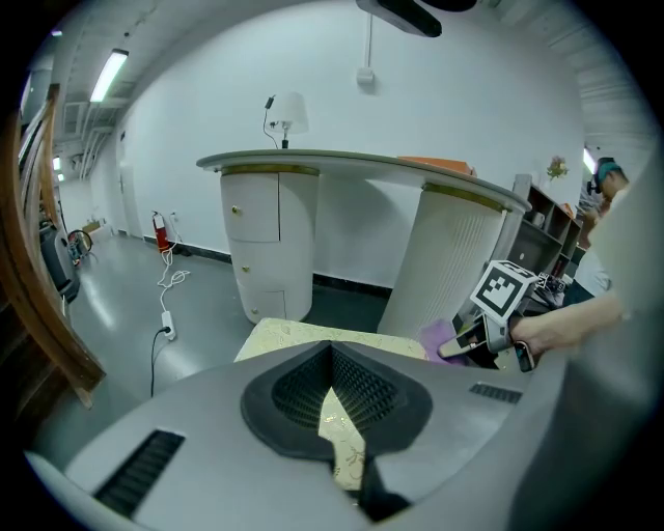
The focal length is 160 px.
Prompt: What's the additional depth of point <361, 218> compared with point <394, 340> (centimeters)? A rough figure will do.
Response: 61 cm.

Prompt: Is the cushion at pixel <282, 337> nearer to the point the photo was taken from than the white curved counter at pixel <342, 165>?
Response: Yes.

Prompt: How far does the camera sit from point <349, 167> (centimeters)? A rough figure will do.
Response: 40 cm.

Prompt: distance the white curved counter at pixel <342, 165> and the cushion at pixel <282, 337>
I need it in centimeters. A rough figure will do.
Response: 42 cm.

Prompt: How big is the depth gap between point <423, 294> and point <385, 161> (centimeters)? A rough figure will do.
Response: 17 cm.

